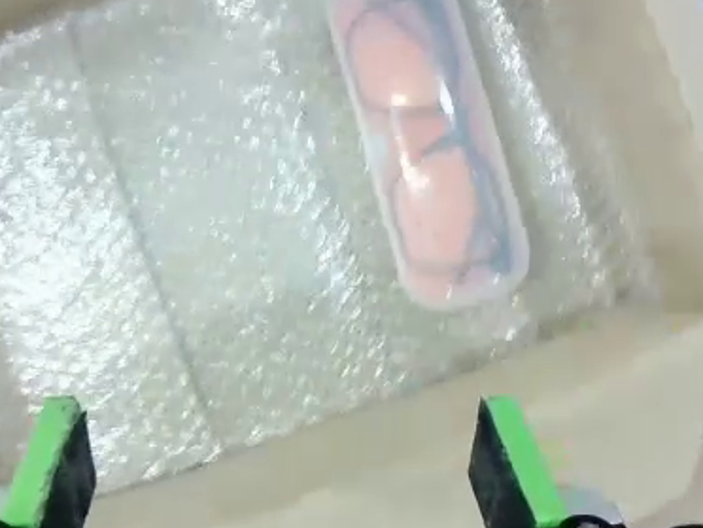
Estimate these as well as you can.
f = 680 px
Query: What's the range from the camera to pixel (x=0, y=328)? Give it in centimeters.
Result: 31.7 centimeters, roughly.
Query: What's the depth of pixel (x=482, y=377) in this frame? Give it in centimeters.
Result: Its depth is about 30.3 centimeters.
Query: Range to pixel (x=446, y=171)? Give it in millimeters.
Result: Maybe 301 millimeters.
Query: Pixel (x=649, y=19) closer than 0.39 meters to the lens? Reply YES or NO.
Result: YES
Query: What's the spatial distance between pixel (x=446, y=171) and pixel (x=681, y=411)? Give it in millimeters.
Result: Around 146 millimeters, point to point.
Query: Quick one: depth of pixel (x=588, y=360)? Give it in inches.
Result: 10.5 inches from the camera.
